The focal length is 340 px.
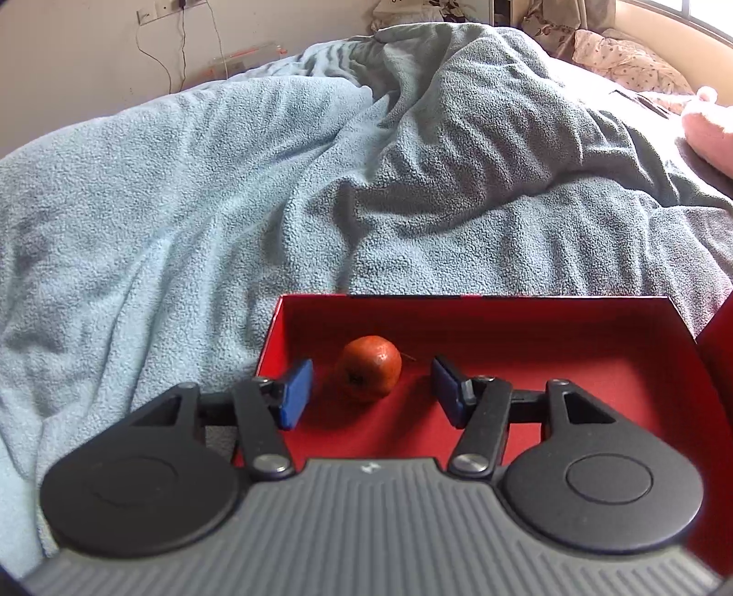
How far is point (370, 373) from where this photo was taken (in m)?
0.133

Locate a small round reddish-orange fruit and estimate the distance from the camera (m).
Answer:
(369, 374), 0.133 m

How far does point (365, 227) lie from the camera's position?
0.231 meters

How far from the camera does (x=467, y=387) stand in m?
0.104

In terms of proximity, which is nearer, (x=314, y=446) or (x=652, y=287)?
(x=314, y=446)

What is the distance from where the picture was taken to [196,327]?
0.195m

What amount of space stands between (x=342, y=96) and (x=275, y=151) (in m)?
0.121

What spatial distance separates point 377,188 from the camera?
0.234 meters

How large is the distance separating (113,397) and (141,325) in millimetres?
56

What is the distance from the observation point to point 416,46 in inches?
18.72

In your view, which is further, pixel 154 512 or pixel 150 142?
pixel 150 142

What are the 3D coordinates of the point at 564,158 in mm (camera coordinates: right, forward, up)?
(168, 249, 108)

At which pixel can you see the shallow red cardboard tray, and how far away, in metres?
(550, 321), 0.168 metres

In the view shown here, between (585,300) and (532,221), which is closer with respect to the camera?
(585,300)

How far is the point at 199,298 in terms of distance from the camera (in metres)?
0.207

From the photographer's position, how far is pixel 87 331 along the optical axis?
0.168m

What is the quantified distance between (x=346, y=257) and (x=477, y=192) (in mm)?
110

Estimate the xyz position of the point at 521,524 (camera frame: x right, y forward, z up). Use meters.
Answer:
(0.026, 0.043, -0.041)

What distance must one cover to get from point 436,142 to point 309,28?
5.654 ft
